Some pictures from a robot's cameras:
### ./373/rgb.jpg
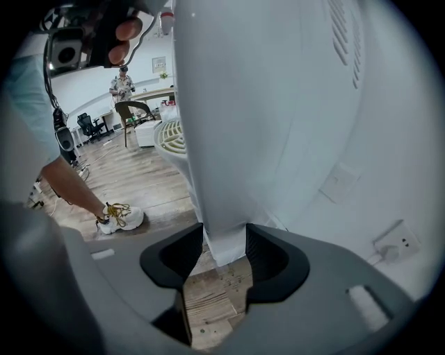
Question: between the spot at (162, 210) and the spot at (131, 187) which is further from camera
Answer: Farther: the spot at (131, 187)

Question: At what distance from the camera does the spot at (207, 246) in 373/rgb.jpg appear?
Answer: It's roughly 37.3 cm from the lens.

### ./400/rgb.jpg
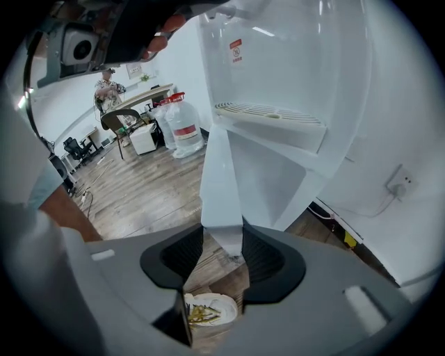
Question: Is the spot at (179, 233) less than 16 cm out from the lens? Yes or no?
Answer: Yes

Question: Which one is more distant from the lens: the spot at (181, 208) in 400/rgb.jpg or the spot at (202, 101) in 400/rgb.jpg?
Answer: It's the spot at (202, 101) in 400/rgb.jpg.

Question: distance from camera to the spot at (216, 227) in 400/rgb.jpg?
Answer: Maybe 10.0 cm.

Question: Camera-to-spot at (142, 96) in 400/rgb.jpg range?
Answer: Close to 124.6 cm.

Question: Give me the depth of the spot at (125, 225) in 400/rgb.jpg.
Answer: The spot at (125, 225) in 400/rgb.jpg sits about 47.6 cm away.

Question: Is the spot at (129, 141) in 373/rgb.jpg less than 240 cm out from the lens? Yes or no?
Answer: Yes

